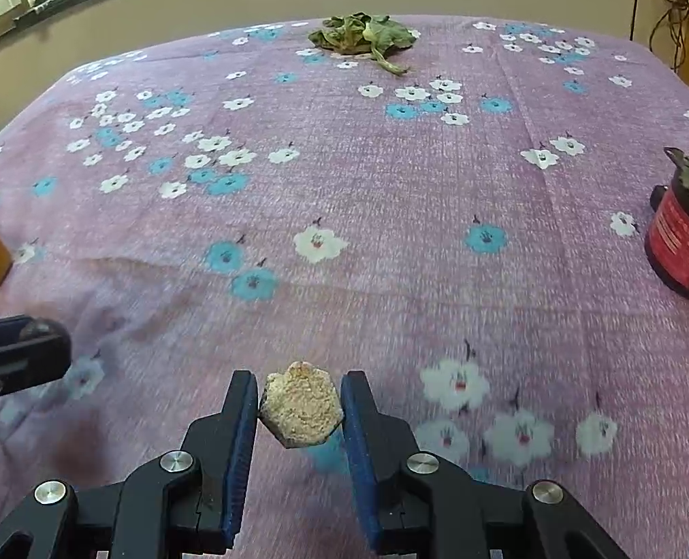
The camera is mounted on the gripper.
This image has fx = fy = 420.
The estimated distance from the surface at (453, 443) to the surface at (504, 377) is 36 mm.
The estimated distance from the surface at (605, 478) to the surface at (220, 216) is 236 mm.
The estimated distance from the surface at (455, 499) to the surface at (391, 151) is 232 mm.
